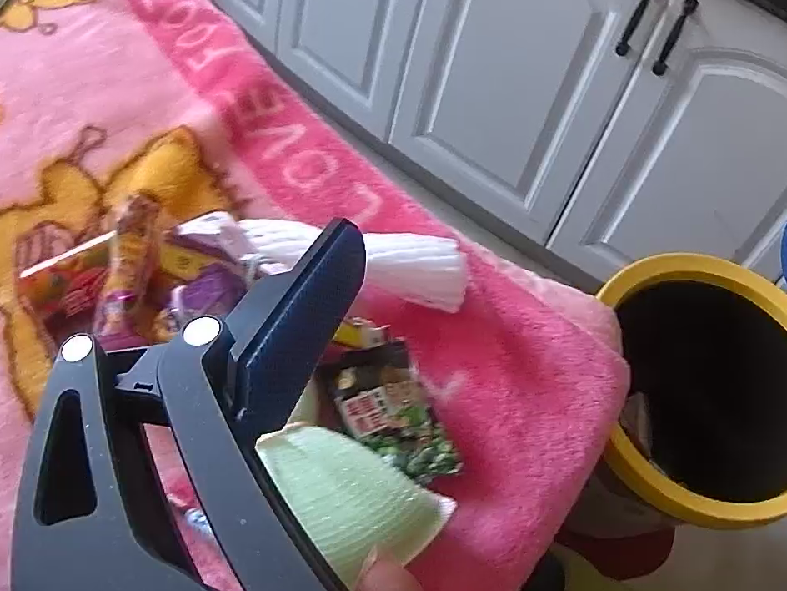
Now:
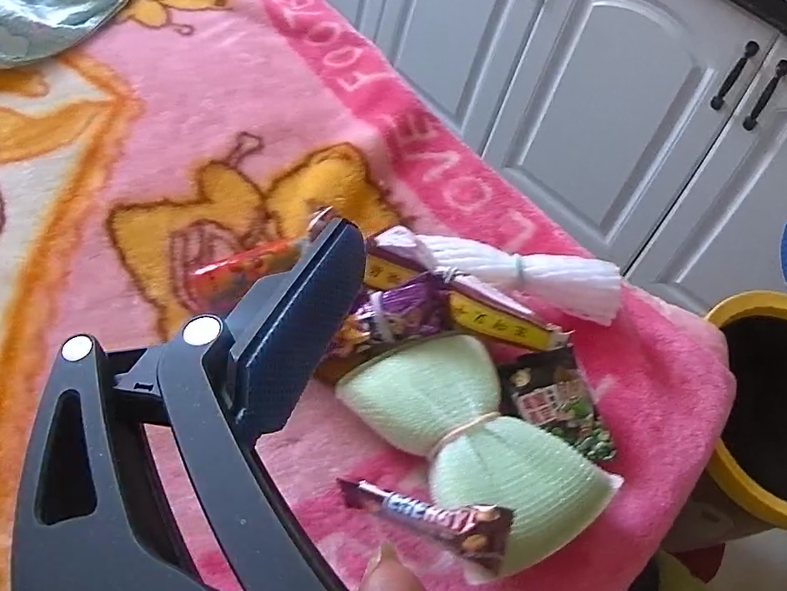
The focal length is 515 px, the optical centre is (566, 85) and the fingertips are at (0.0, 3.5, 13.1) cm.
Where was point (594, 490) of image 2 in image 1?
[417, 516]
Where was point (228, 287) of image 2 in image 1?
[48, 289]
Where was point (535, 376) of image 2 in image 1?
[360, 376]
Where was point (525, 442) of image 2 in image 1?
[330, 458]
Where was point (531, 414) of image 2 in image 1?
[358, 421]
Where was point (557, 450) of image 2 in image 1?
[367, 468]
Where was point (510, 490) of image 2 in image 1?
[313, 513]
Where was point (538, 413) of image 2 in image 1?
[367, 420]
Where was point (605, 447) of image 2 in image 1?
[448, 459]
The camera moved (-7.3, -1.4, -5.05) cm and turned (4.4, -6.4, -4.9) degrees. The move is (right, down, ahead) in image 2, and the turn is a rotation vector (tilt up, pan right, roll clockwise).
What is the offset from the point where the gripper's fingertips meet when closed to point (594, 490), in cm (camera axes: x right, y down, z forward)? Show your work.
Match in image 1: (417, 516)
Lens distortion: too large to triangulate
Estimated depth ≈ 19.0 cm
Right of the camera ≈ 1.4 cm
Down from the camera ≈ 19.4 cm
From the fingertips = (right, down, depth) − fingertips = (1.4, 19.4, 19.0) − (0.0, 3.5, 13.1) = (1.4, 15.9, 5.9) cm
Between the fingers? no
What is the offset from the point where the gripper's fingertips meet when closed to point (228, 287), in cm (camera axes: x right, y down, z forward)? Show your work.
Match in image 1: (48, 289)
Lens distortion: too large to triangulate
Estimated depth ≈ 20.7 cm
Right of the camera ≈ -17.4 cm
Down from the camera ≈ 10.4 cm
From the fingertips = (right, down, depth) − fingertips = (-17.4, 10.4, 20.7) − (0.0, 3.5, 13.1) = (-17.4, 6.9, 7.6) cm
Between the fingers? no
